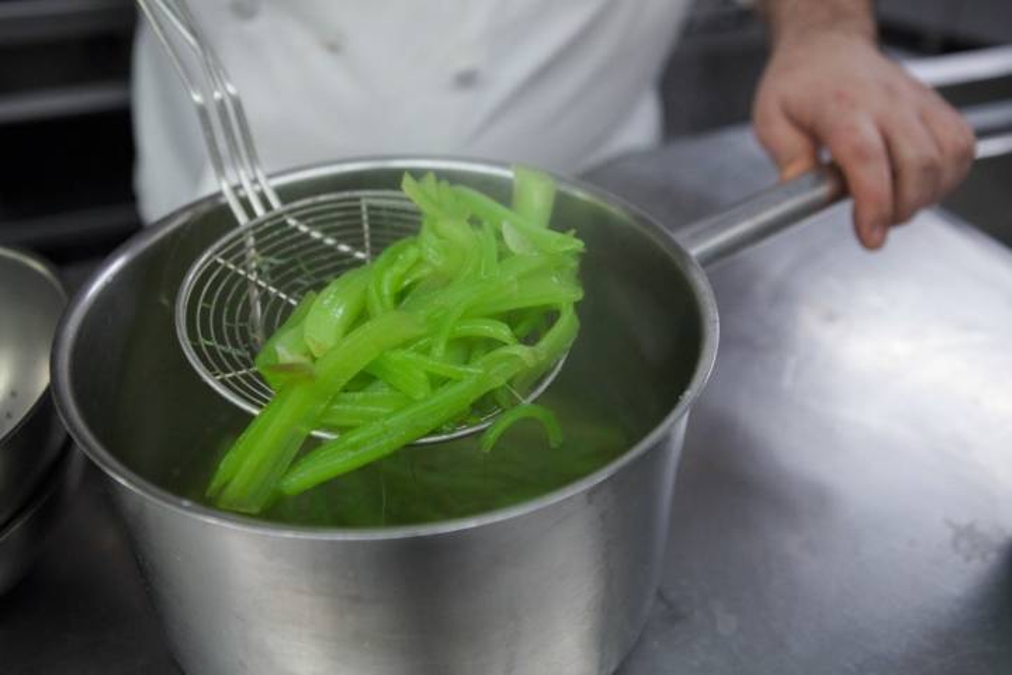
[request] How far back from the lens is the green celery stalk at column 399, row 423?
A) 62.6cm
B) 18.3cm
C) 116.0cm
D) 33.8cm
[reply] A) 62.6cm
